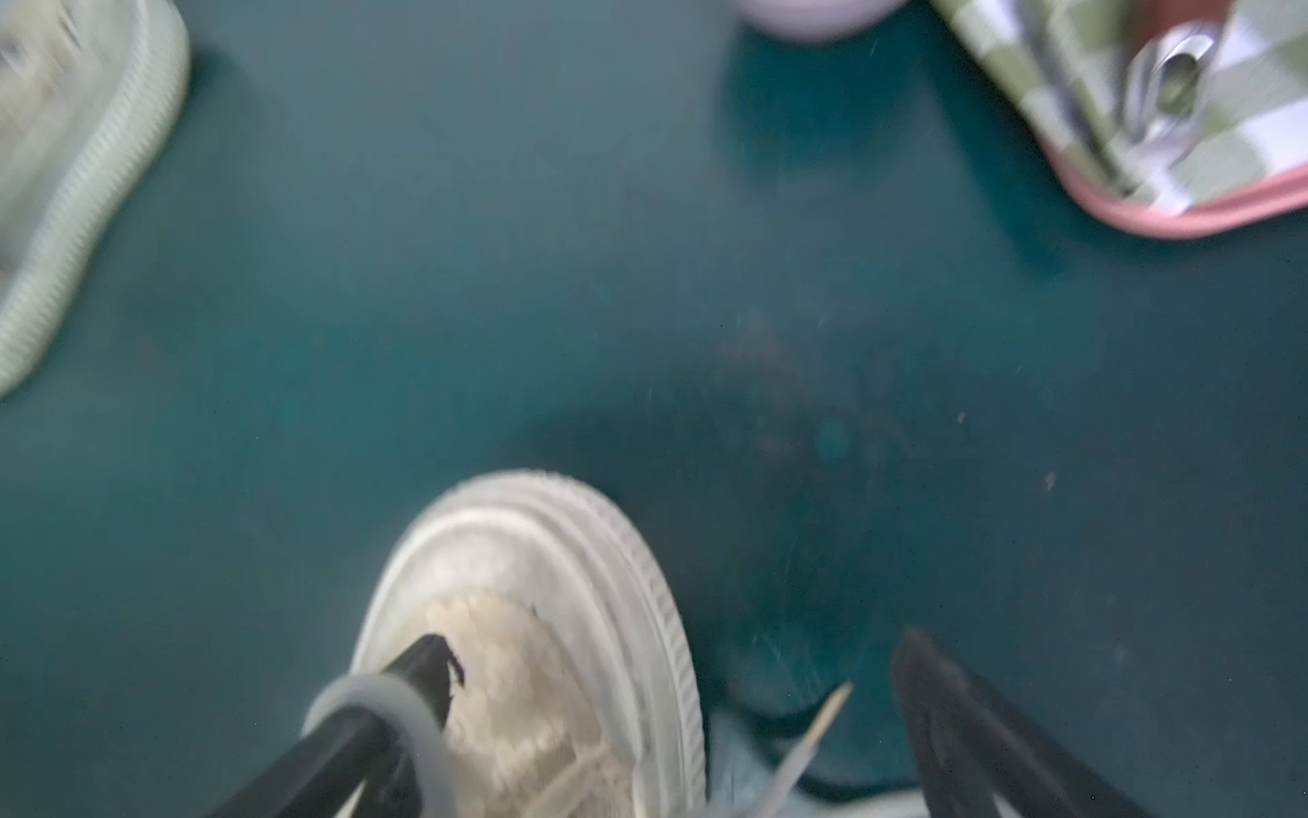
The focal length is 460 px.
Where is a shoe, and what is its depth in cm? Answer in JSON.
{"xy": [524, 572], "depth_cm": 12.4}
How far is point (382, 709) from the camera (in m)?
0.071
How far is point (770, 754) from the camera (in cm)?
14.6
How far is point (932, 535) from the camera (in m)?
0.152
